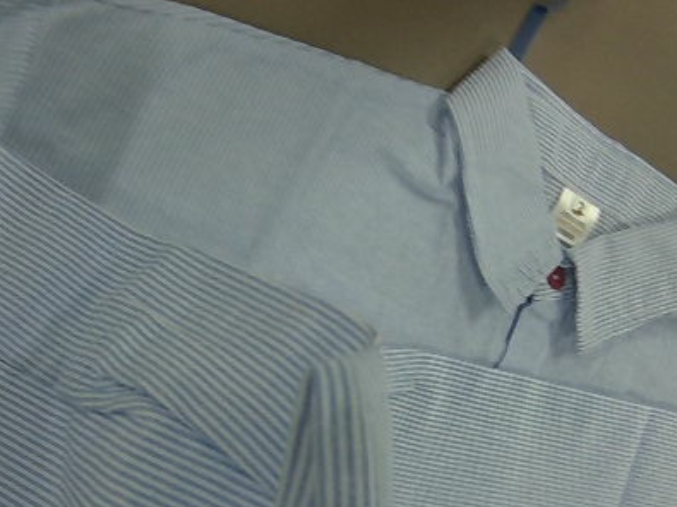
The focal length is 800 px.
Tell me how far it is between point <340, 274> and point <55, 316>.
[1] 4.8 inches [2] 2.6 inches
1
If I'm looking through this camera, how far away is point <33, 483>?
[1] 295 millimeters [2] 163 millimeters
1
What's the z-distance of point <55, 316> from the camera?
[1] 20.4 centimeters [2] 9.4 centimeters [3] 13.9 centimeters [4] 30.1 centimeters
4
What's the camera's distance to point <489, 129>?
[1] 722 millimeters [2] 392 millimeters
2
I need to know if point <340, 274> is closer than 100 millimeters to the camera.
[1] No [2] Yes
1
